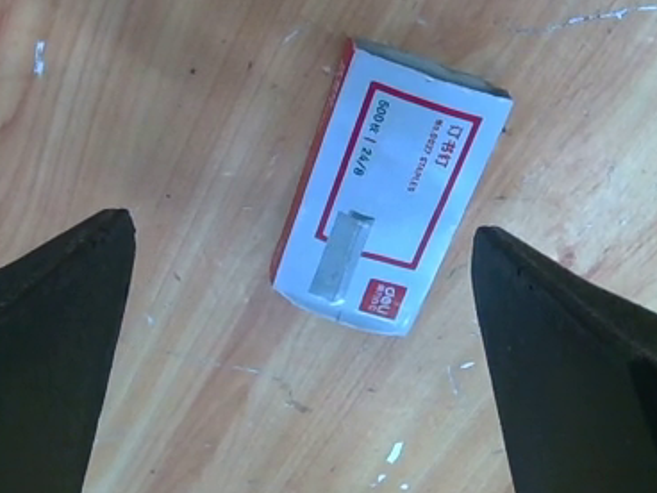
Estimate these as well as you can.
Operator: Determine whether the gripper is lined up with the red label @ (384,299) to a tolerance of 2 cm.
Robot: No.
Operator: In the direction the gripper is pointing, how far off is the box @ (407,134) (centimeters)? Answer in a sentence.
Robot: Along where the gripper points, the separation between its tips and the box @ (407,134) is 2.3 cm.
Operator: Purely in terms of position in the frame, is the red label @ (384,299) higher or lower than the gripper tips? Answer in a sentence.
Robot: In the frame, the red label @ (384,299) appears lower than the gripper tips.
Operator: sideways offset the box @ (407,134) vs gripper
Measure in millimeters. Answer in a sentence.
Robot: Compared with the fingertips, the box @ (407,134) sits off to the side by 24 mm right.
